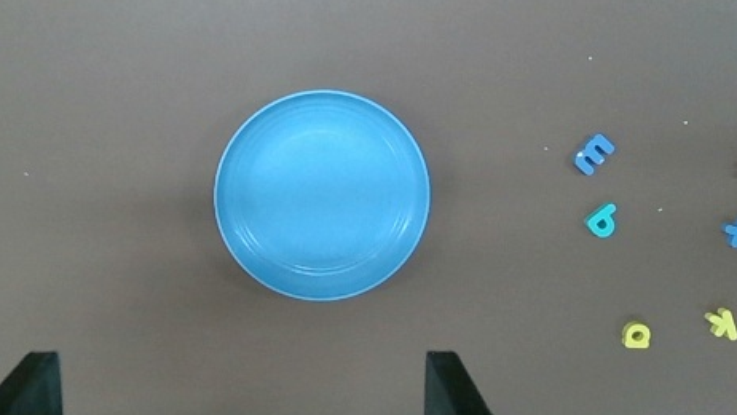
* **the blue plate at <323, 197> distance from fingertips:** 42.2cm
